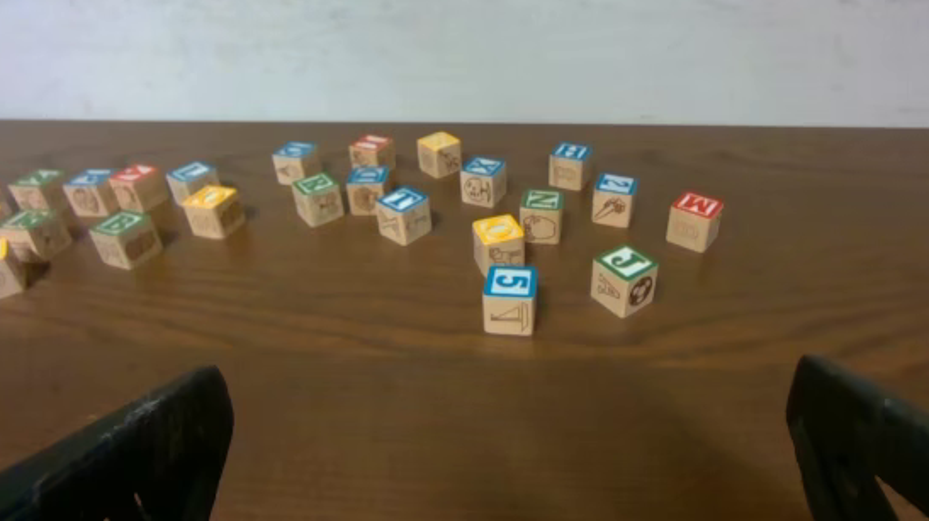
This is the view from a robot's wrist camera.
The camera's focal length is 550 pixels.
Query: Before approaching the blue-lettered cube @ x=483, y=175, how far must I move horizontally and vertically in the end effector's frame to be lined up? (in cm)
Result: The sideways and vertical offset from the gripper's axis to the blue-lettered cube @ x=483, y=175 is 1.6 cm to the left and 9.0 cm down.
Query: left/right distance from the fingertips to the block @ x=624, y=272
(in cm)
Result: Seen from the wrist camera, the block @ x=624, y=272 is offset from the fingertips by 7.6 cm to the right.
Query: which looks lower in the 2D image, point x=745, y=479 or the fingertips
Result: In the 2D image, point x=745, y=479 appears lower than the fingertips.
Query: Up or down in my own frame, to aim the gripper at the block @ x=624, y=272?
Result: To aim directly at the block @ x=624, y=272, the end effector must shift, in its own frame, down.
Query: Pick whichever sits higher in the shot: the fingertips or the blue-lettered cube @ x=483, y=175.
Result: The blue-lettered cube @ x=483, y=175 is higher in the shot.
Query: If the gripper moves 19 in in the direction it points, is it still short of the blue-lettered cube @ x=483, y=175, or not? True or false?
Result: False.
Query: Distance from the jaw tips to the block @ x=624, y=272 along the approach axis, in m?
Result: Counting only the direction the gripper points, the block @ x=624, y=272 is ahead of the jaw tips by 0.224 m.
